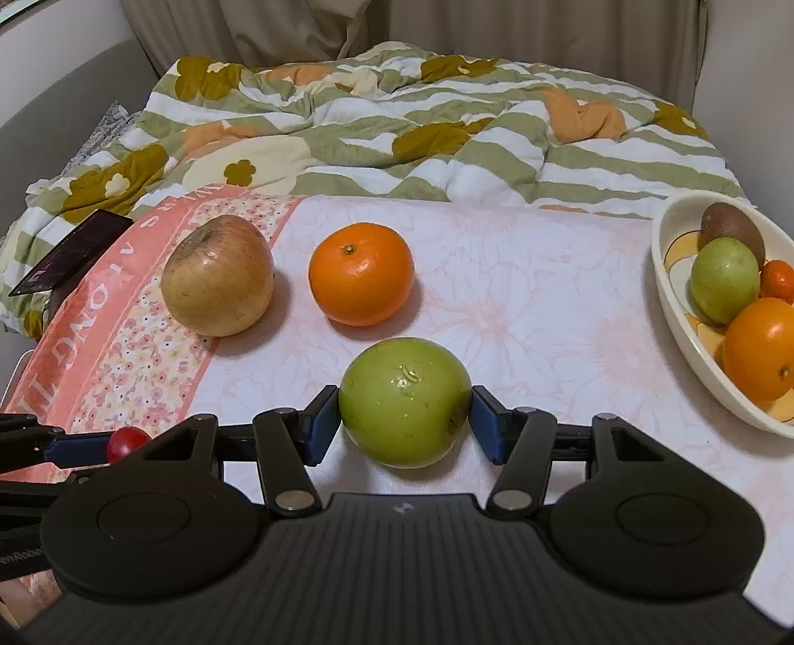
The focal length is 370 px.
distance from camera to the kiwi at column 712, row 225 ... 185 mm.
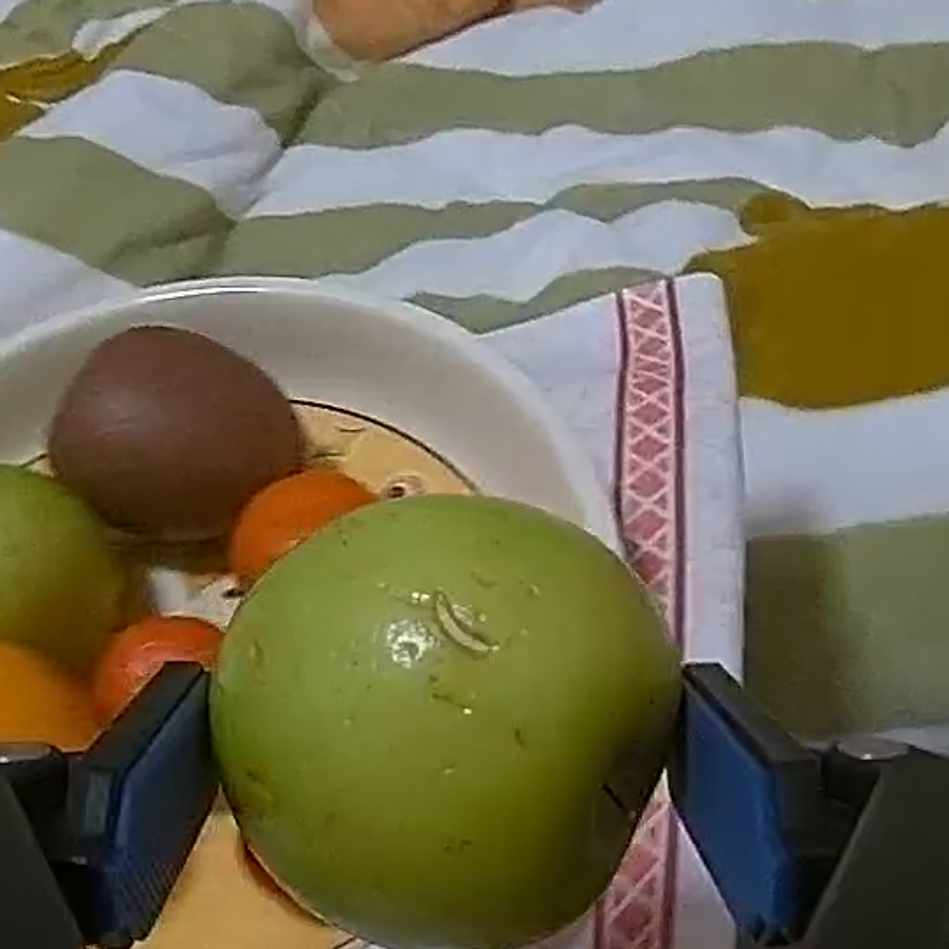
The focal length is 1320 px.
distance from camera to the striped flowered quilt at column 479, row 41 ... 815 mm.
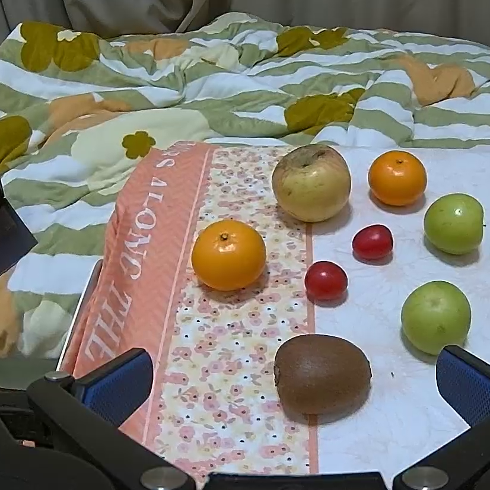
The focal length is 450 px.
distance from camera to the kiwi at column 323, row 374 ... 264 mm.
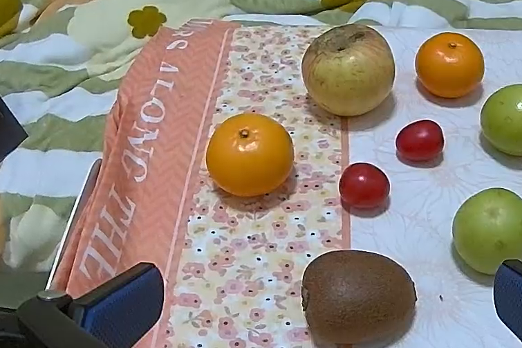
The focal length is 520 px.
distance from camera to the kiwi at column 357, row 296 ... 259 mm.
